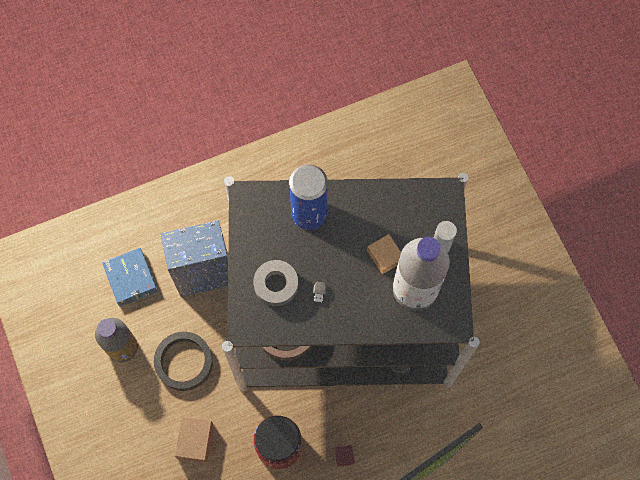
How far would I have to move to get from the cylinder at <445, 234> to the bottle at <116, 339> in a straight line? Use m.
0.59 m.
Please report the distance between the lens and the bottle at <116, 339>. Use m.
1.71 m.
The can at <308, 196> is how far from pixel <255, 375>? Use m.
0.49 m.
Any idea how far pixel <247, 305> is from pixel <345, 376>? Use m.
0.36 m.
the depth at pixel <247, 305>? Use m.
1.51 m.
